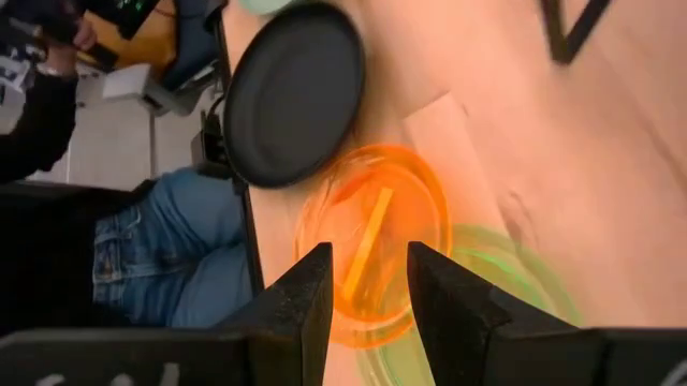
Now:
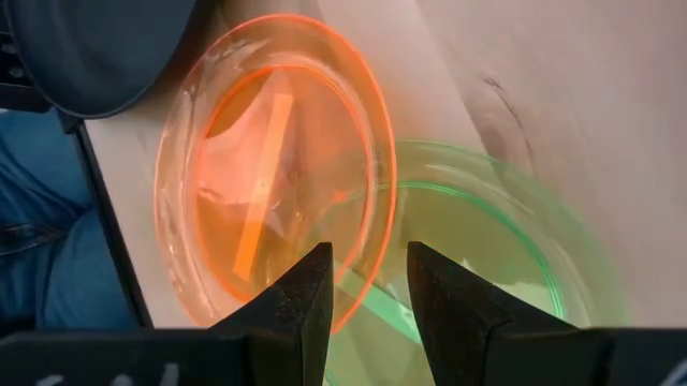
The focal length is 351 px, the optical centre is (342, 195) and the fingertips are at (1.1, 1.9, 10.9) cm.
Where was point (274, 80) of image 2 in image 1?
[382, 180]
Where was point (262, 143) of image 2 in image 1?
[369, 216]
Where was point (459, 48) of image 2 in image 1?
[497, 174]
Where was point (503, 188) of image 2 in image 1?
[520, 260]
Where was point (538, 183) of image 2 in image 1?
[540, 259]
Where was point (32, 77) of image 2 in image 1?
[230, 161]
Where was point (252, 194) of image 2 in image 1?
[359, 248]
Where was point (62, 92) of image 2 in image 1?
[249, 171]
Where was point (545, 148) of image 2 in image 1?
[546, 237]
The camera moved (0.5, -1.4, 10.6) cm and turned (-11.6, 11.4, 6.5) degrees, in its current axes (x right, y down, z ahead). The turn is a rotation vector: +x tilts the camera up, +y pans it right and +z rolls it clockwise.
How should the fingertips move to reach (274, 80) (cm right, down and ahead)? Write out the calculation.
In image 1: (382, 180)
Lens distortion: small
Without the rotation = (382, 180) rotated by (11.6, -11.4, -6.5) degrees = (306, 107)
Disparity in x = 306 - 274 = 32 px
Pixels from centre = 306 - 342 = -36 px
Depth = (focal length * move right - pixels from centre * move ahead) / disparity = (351 * 0.5 - (-36) * 10.6) / 32 = (175.5 - (-381.6)) / 32 = 557.1 / 32 = 17.4 cm
Right of the camera = (x - centre x) * depth / focal length = (274 - 342) * 17.4 / 351 = -3.4 cm
Down from the camera = (y - centre y) * depth / focal length = (80 - 195) * 17.4 / 351 = -5.7 cm
Offset = (right, down, depth) - fingertips = (-3.4, -5.7, 17.4) - (1.1, 1.9, 10.9) = (-4.5, -7.6, 6.5) cm
Would closing now pinch that exact spot? no
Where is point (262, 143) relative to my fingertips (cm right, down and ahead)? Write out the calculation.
In image 1: (369, 216)
Lens distortion: small
Without the rotation = (369, 216) rotated by (11.6, -11.4, -6.5) degrees = (297, 145)
Disparity in x = 297 - 262 = 35 px
Pixels from centre = 297 - 342 = -45 px
Depth = (focal length * move right - pixels from centre * move ahead) / disparity = (351 * 0.5 - (-45) * 10.6) / 35 = (175.5 - (-477)) / 35 = 652.5 / 35 = 18.6 cm
Right of the camera = (x - centre x) * depth / focal length = (262 - 342) * 18.6 / 351 = -4.2 cm
Down from the camera = (y - centre y) * depth / focal length = (143 - 195) * 18.6 / 351 = -2.8 cm
Offset = (right, down, depth) - fingertips = (-4.2, -2.8, 18.6) - (1.1, 1.9, 10.9) = (-5.3, -4.7, 7.7) cm
Would closing now pinch that exact spot? no
